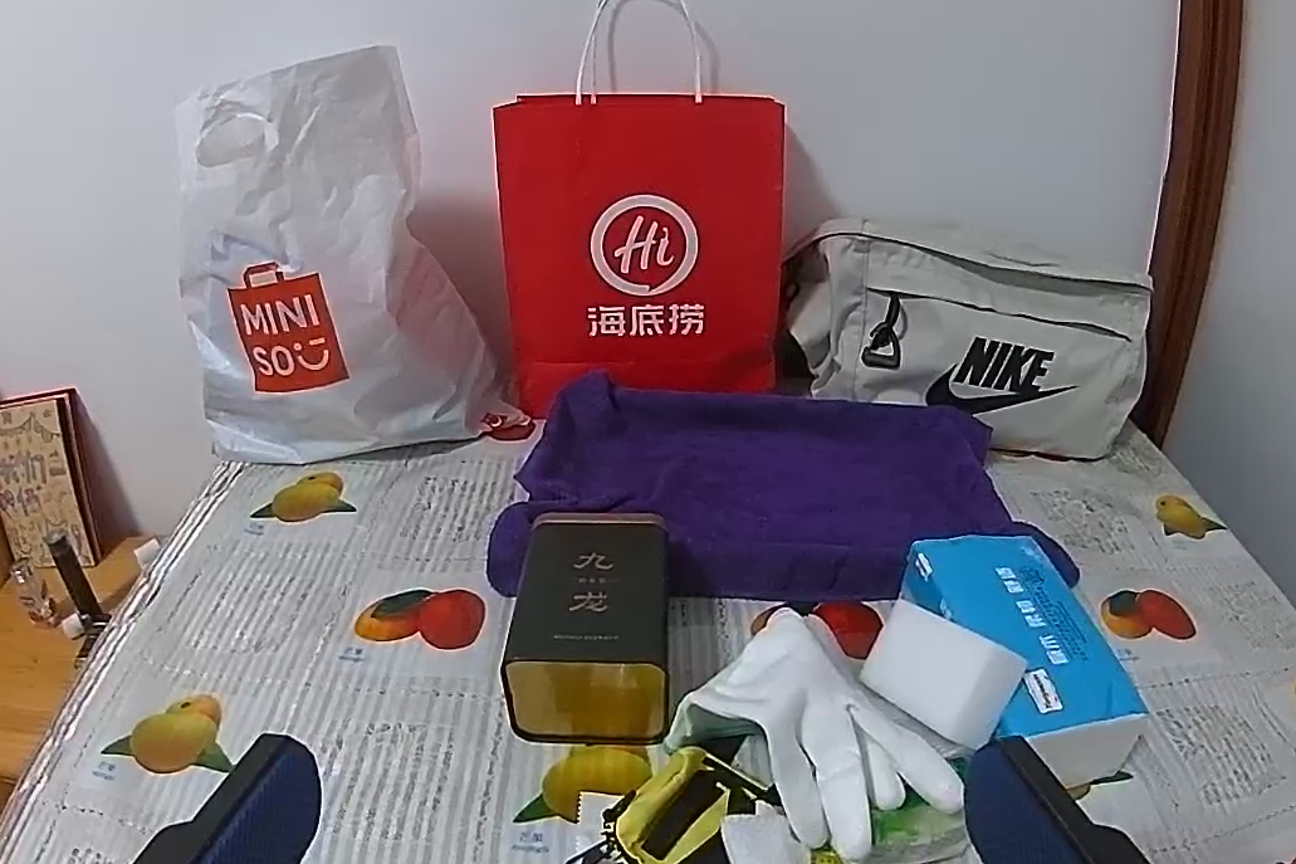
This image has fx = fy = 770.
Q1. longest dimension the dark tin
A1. Approx. 130 millimeters.

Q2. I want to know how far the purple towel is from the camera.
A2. Approx. 583 millimeters.

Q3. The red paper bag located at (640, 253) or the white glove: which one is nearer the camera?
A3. The white glove.

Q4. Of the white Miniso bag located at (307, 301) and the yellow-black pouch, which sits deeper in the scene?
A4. The white Miniso bag.

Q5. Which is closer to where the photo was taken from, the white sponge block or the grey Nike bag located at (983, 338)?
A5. The white sponge block.

